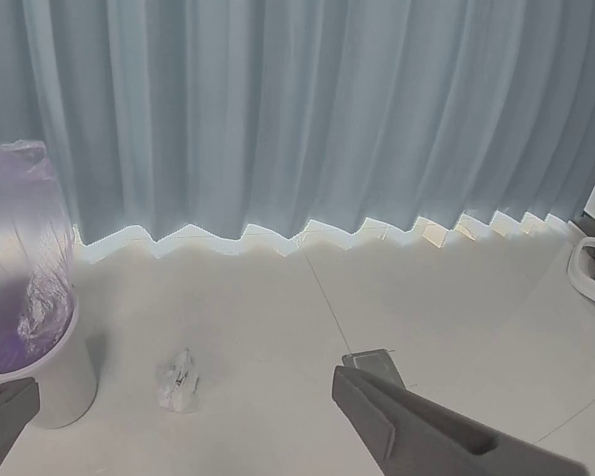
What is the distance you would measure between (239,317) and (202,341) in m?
0.110

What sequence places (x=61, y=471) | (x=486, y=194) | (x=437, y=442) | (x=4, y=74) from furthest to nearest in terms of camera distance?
1. (x=486, y=194)
2. (x=4, y=74)
3. (x=61, y=471)
4. (x=437, y=442)

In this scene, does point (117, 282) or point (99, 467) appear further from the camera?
point (117, 282)

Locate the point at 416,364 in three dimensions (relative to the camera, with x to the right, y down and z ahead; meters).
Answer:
(0.275, 0.276, 0.715)

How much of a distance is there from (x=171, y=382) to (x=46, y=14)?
2.581ft

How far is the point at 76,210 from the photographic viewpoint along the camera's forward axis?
2.330 feet

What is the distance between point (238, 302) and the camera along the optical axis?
2.548 ft

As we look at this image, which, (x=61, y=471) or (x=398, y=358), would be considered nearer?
(x=61, y=471)

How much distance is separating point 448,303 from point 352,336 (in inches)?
12.43

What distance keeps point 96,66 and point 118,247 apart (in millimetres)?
517

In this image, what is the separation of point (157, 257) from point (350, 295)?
536 millimetres

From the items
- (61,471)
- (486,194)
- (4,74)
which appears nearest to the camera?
(61,471)

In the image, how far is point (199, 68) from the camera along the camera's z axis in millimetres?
677

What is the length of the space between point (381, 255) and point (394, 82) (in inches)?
19.09

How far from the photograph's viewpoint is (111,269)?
0.774 m

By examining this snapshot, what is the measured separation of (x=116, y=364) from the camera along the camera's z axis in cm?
57.0

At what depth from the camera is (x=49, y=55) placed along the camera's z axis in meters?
0.481

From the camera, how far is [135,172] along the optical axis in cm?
78.2

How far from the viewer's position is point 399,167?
3.125ft

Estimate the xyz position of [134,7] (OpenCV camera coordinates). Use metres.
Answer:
(-0.309, -0.494, 0.525)

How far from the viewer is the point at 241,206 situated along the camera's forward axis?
0.868 m

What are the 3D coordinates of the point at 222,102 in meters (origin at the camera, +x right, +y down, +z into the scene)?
(-0.162, -0.317, 0.706)

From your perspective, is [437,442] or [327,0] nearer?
[437,442]
